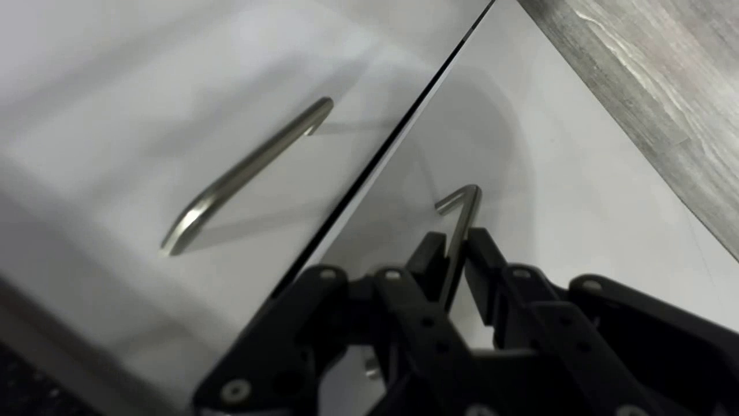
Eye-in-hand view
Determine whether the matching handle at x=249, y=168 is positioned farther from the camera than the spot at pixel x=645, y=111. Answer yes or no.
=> no
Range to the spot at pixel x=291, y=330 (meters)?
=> 0.10 m.
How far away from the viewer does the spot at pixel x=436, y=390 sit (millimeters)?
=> It's roughly 76 mm from the lens.
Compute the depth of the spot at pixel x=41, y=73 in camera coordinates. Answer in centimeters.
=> Approximately 15 cm.
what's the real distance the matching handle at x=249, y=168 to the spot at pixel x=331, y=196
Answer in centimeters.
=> Just about 5 cm.
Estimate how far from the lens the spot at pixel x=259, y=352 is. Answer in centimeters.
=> Close to 9 cm.
